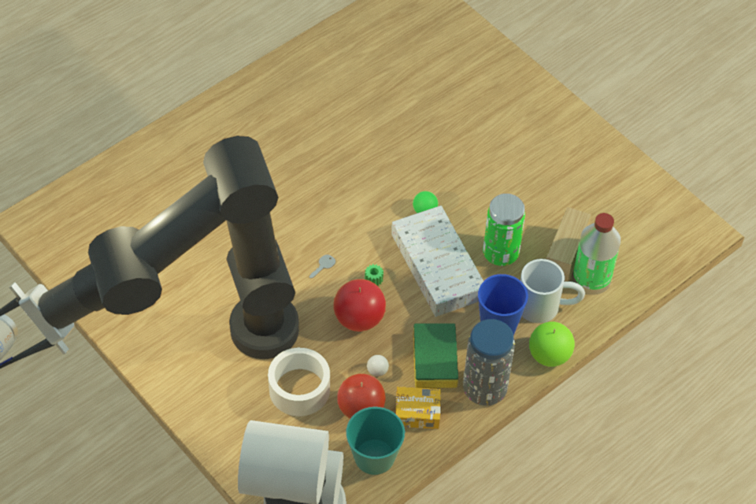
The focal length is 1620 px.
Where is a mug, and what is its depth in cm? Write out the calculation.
Position in the image: (546, 290)
Edge pixels: (528, 263), (557, 310)
Apparent size = √((557 - 528)² + (310 - 263)²) = 55 px
Real size ≈ 9.0 cm
Depth = focal length × real size / apparent size = 1620 × 9.0 / 55 = 265.1 cm
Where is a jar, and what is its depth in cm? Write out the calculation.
Position in the image: (504, 229)
Edge pixels: (486, 227), (522, 232)
Apparent size = √((522 - 486)² + (232 - 227)²) = 36 px
Real size ≈ 6.0 cm
Depth = focal length × real size / apparent size = 1620 × 6.0 / 36 = 270.0 cm
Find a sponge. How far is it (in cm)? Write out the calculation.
Position in the image: (435, 355)
Edge pixels: (414, 355), (457, 355)
Apparent size = 457 - 414 = 43 px
Real size ≈ 6.7 cm
Depth = focal length × real size / apparent size = 1620 × 6.7 / 43 = 252.4 cm
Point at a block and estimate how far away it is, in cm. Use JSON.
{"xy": [568, 240], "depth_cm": 264.0}
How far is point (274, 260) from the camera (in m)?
2.42
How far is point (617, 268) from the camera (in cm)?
268.8
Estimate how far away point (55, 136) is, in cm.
388.3
